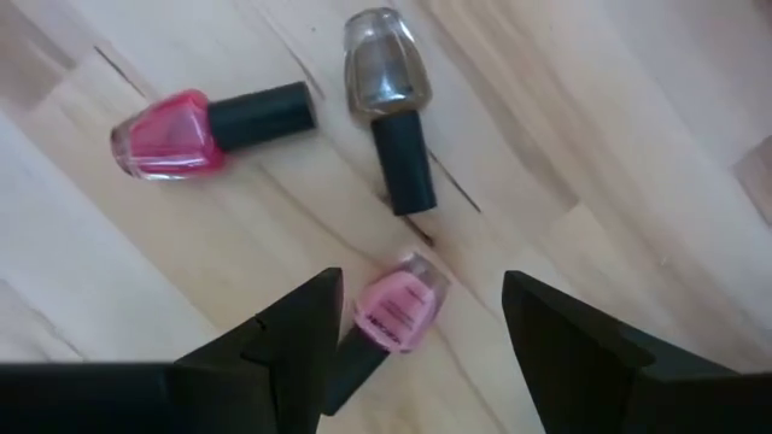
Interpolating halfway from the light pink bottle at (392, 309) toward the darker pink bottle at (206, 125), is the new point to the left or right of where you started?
left
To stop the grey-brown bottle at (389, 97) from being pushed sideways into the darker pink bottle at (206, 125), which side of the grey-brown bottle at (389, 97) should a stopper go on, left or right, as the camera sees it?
left
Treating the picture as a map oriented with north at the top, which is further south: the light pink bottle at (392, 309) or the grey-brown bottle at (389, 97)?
the light pink bottle
